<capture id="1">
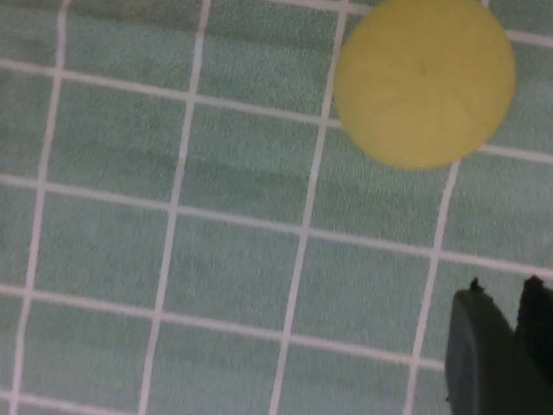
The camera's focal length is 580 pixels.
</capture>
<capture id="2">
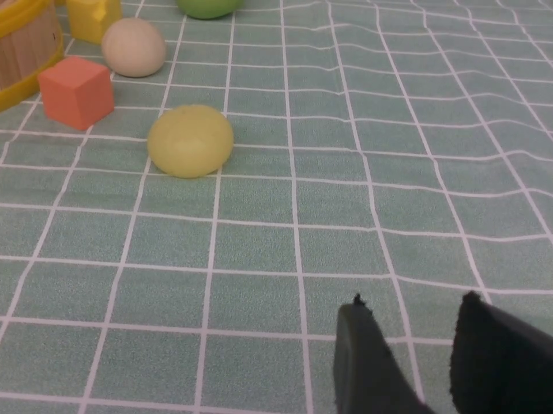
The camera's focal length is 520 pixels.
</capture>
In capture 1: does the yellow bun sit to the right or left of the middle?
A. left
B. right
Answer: B
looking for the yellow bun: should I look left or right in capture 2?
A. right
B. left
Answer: B
